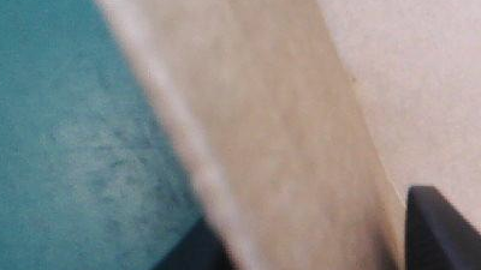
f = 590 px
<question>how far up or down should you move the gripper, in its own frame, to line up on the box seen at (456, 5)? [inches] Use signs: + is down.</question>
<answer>-1.3</answer>
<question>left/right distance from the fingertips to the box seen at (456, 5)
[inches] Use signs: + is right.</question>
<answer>+1.4</answer>
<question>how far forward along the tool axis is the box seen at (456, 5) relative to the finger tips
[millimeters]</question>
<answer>57</answer>
